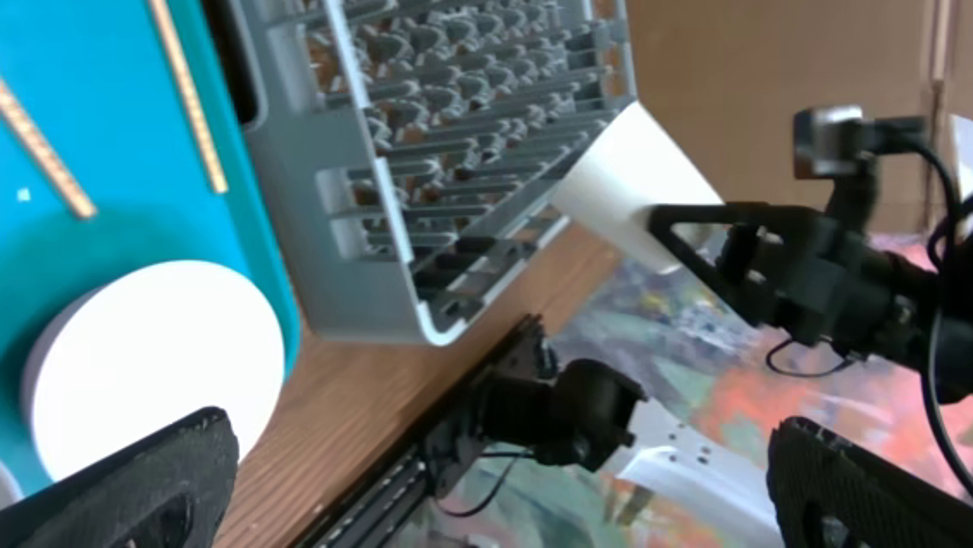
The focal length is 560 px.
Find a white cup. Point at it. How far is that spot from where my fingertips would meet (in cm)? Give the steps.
Where the fingertips would meet: pixel (498, 437), depth ≈ 9.5 cm
White cup: pixel (634, 174), depth ≈ 30.5 cm
Forward = object depth − fingertip depth = 30.5 − 9.5 = 21.0 cm
Right of the fingertips ≈ 7.2 cm
Down from the fingertips ≈ -6.9 cm
Straight-line distance = √(forward² + right² + down²) = √(21.0² + 7.2² + (-6.9)²) = 23.2 cm
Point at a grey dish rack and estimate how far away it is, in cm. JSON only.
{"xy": [427, 68], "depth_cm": 47.5}
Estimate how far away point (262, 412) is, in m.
0.316
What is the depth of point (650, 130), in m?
0.312
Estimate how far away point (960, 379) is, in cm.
29.2
